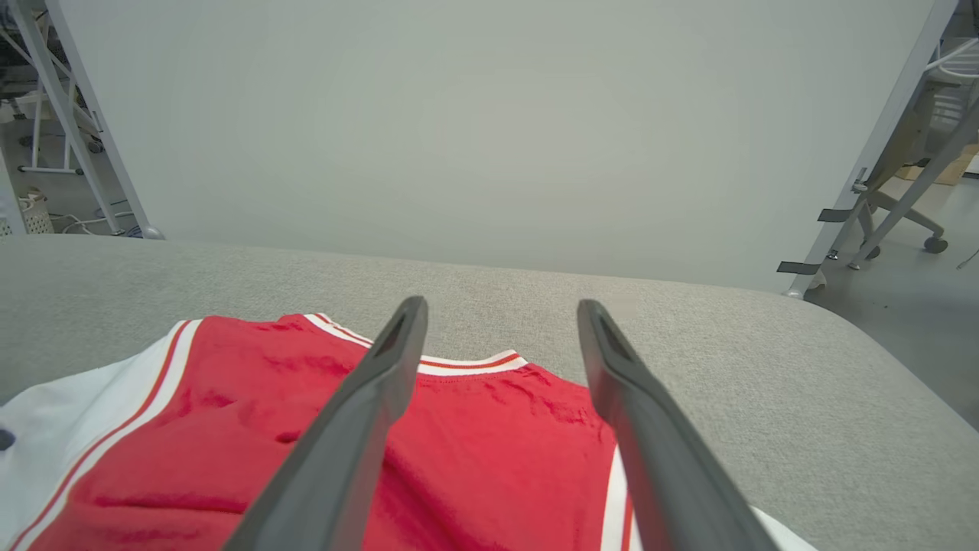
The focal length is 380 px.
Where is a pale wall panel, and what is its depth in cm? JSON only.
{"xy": [489, 130], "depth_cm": 54.2}
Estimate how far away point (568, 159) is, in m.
0.551
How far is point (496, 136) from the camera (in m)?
0.545
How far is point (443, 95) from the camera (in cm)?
52.4
